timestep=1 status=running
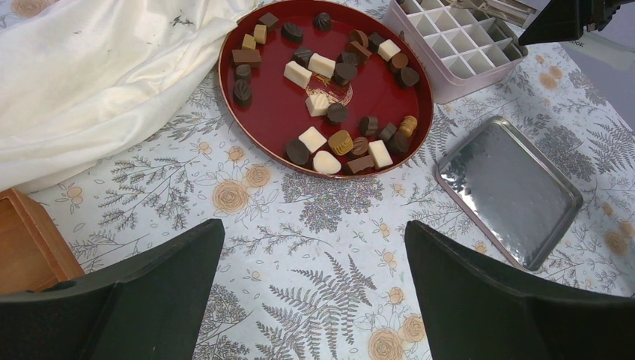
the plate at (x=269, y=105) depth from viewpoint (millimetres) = 424
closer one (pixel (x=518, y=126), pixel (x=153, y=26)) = pixel (x=153, y=26)
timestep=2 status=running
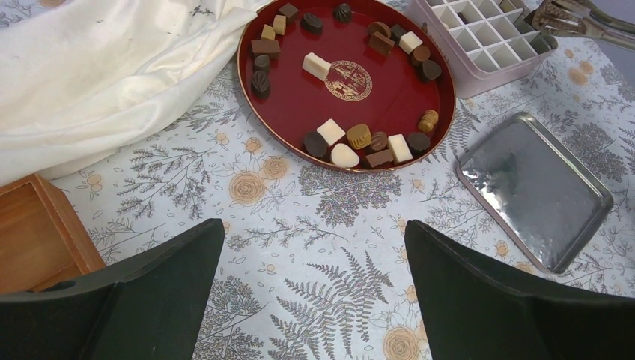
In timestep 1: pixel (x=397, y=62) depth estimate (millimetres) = 488
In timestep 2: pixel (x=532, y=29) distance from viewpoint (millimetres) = 512
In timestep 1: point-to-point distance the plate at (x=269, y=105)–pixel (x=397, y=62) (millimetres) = 210
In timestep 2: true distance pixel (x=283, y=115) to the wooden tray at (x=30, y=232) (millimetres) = 282
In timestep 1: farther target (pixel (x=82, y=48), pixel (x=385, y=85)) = pixel (x=385, y=85)
